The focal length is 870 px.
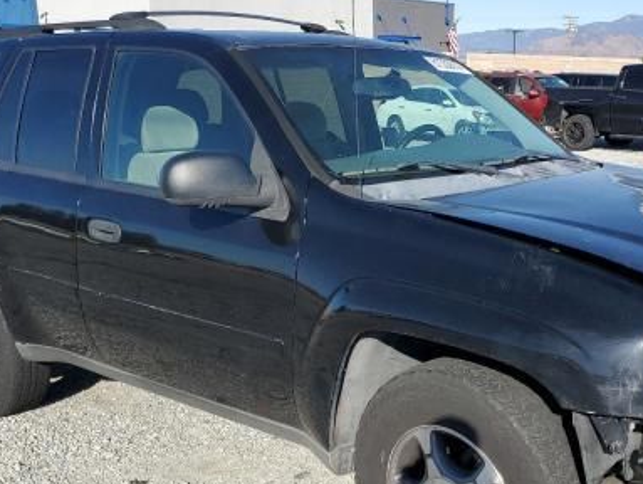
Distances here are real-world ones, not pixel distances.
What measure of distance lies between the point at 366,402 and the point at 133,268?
1140 millimetres

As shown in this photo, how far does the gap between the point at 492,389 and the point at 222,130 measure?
151cm

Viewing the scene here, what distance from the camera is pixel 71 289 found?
154 inches

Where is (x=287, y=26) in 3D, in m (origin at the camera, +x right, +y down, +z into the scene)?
(-0.19, -1.24, 5.14)

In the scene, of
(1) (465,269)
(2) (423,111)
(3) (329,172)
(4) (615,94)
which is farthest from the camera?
(4) (615,94)

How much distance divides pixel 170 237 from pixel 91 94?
876mm

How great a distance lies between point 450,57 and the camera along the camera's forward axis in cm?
441

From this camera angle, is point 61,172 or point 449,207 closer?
point 449,207

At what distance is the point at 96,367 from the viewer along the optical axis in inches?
159

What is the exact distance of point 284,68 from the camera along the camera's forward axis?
3490 millimetres

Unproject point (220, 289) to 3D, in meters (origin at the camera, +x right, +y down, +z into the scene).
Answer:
(-0.37, 0.18, 3.26)

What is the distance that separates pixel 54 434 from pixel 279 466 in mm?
1258

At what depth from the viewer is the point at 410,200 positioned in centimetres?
296

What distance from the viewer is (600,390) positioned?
230 cm

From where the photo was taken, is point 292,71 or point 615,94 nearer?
point 292,71

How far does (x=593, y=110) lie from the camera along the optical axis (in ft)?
60.8

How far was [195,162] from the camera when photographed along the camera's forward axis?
9.72 feet

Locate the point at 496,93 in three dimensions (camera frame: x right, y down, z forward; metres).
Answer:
(0.89, -0.75, 4.40)

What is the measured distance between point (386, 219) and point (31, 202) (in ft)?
6.34

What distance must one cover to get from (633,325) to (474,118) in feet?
5.99

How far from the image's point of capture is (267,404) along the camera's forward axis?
3.27 meters

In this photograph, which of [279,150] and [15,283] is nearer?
[279,150]

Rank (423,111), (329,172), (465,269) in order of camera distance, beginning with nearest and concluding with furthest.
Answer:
(465,269) < (329,172) < (423,111)
